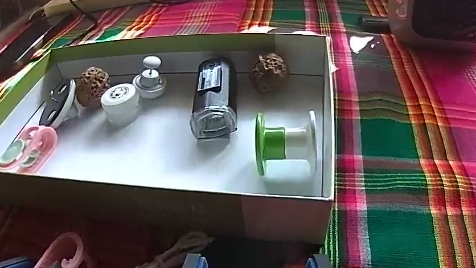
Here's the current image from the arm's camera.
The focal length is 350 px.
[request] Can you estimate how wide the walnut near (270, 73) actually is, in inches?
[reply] 1.0 in or so.
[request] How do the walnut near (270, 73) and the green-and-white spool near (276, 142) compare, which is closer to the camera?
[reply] Should be the green-and-white spool.
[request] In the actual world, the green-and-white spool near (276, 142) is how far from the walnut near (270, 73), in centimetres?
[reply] Best guess: 7.2 cm.
